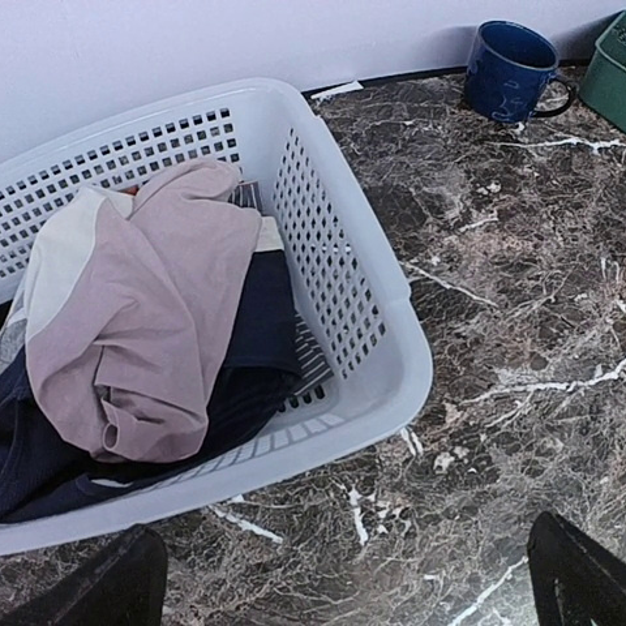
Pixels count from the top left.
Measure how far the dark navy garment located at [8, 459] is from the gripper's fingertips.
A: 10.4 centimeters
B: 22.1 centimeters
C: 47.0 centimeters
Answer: B
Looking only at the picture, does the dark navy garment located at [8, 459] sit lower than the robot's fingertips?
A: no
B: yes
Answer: A
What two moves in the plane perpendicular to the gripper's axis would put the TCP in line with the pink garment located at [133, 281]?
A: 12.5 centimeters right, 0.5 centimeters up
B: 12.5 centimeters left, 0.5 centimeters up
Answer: B
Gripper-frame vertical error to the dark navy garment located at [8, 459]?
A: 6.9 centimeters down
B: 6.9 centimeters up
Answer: A
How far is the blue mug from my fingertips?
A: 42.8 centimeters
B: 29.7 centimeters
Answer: A
